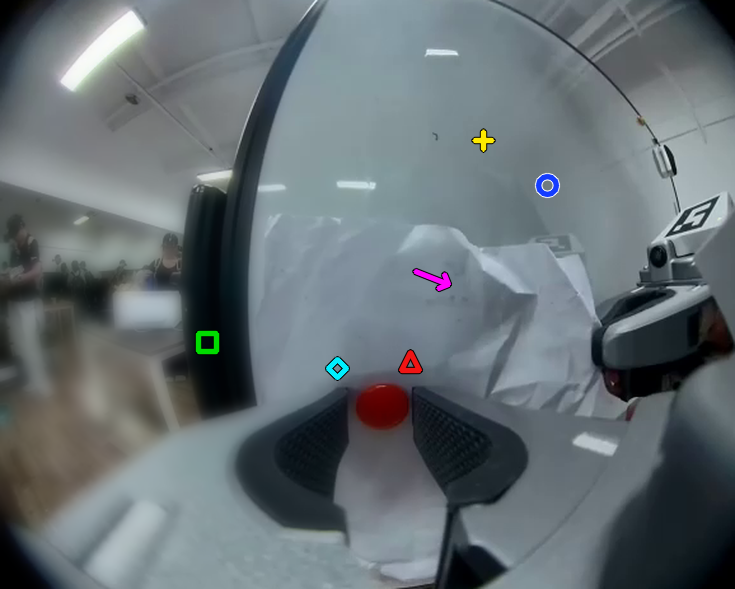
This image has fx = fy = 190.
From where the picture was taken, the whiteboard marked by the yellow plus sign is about 10.2cm away.
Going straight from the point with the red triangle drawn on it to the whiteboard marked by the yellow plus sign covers 16.2cm.
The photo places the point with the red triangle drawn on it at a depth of 10.5cm.
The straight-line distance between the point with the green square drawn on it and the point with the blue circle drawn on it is 26.5cm.
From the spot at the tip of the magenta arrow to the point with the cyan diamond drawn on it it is 7.9cm.
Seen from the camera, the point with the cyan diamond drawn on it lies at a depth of 10.5cm.
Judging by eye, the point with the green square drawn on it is 9.6cm from the camera.
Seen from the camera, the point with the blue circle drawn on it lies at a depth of 10.4cm.
